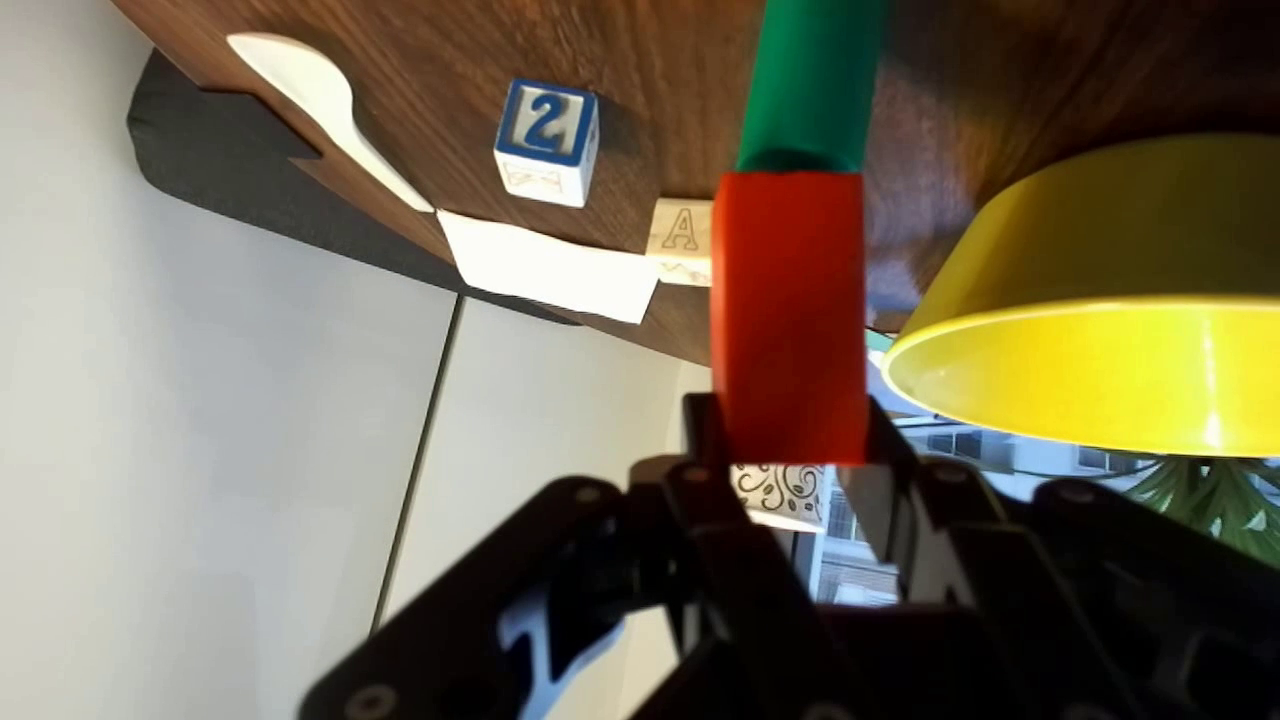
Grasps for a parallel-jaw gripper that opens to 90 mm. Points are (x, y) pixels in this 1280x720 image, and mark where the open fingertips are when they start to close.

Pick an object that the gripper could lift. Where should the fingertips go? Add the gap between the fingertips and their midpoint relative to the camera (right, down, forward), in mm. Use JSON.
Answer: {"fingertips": [[486, 111], [624, 138]], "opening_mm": 51, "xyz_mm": [-33, -86, 266]}

